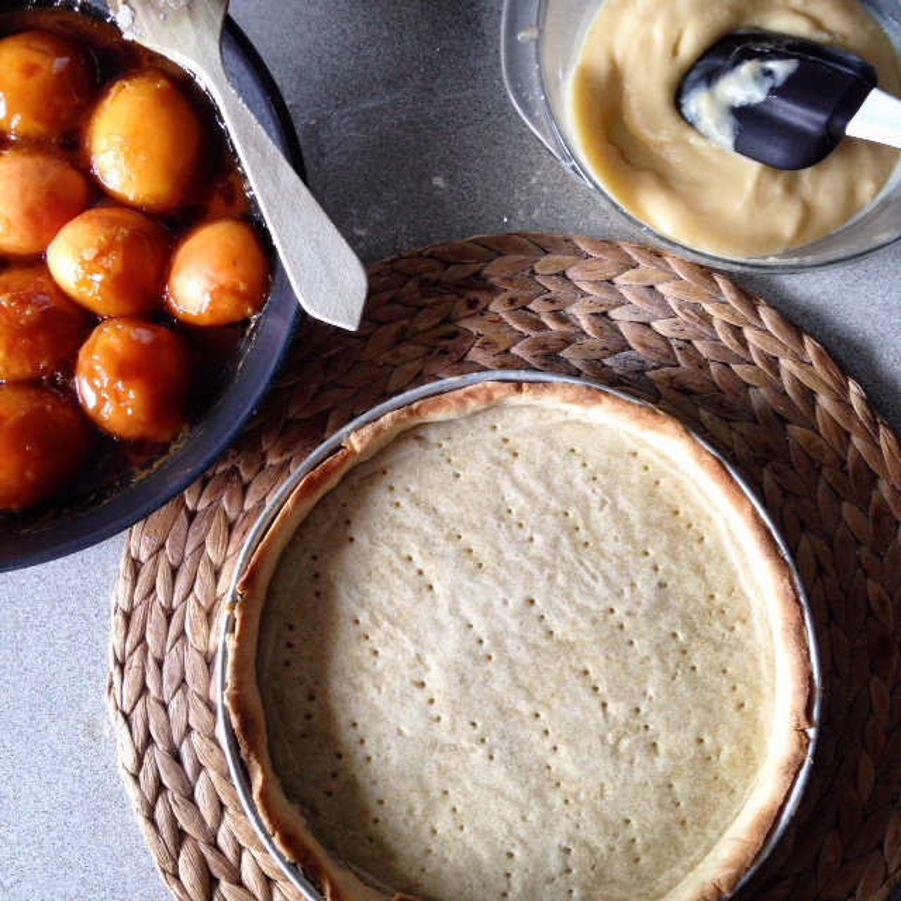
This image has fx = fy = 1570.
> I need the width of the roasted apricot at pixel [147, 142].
around 45 millimeters
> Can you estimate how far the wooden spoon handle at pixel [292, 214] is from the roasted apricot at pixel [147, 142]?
around 65 millimeters
